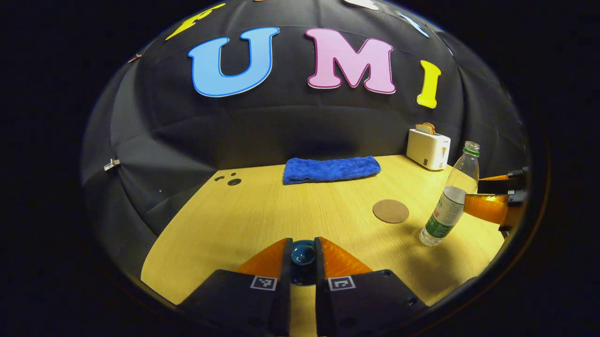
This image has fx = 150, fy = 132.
The depth of the folded blue towel at column 331, row 170 is 0.545 m.
The depth at the round brown coaster at column 391, row 211 is 0.314 m.
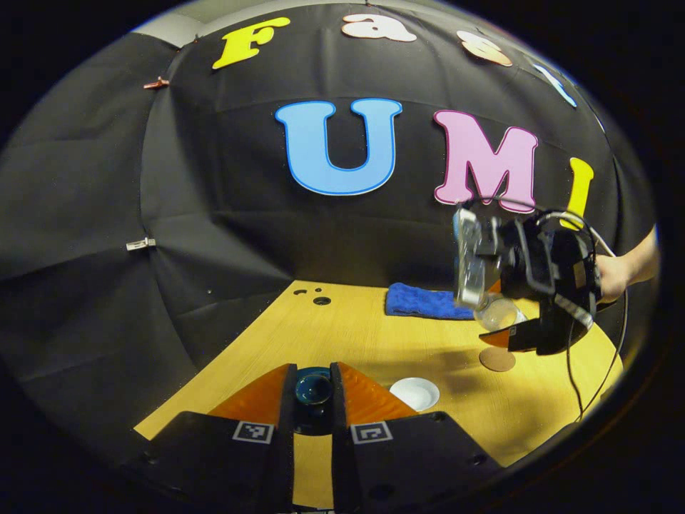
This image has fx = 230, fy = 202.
The depth of the white teacup at column 414, row 393 is 0.294 m.
The depth at the blue cloth at column 426, row 301 is 0.656 m.
